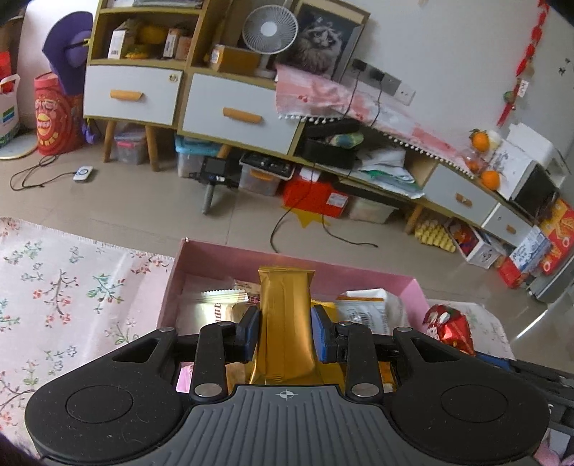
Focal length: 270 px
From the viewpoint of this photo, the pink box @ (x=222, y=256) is 22.8 cm away.
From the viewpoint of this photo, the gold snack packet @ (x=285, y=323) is 14.4 cm away.
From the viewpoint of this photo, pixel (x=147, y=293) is 21.2 cm away.
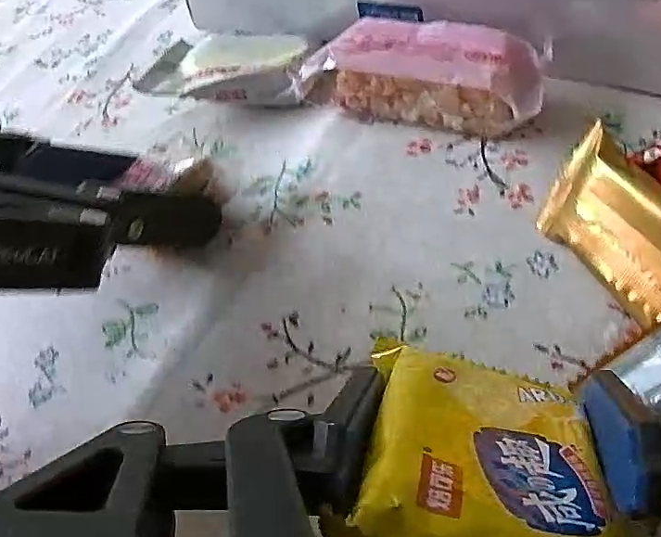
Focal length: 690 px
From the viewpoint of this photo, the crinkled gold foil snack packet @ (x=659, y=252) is 16.7 cm away.
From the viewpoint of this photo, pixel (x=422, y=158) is 24.5 cm away.
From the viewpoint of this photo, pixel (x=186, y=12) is 37.9 cm away.
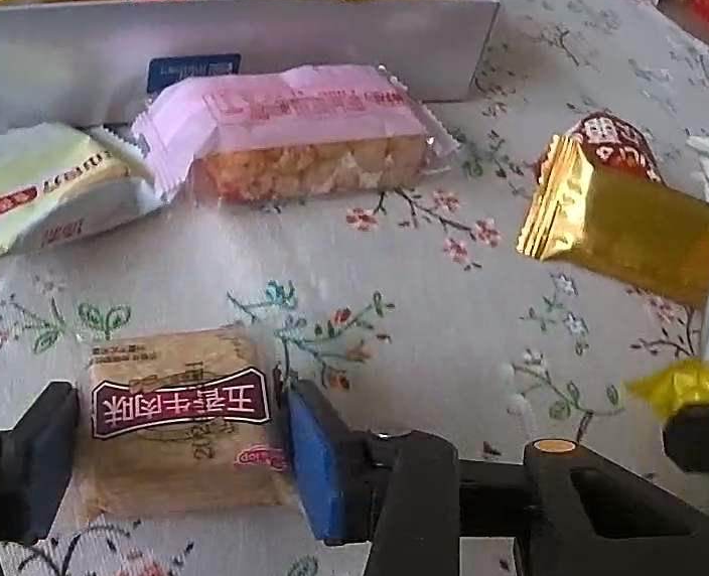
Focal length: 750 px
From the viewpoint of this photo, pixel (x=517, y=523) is 9.7 cm away.
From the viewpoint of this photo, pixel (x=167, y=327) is 18.7 cm away.
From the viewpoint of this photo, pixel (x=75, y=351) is 17.4 cm away.
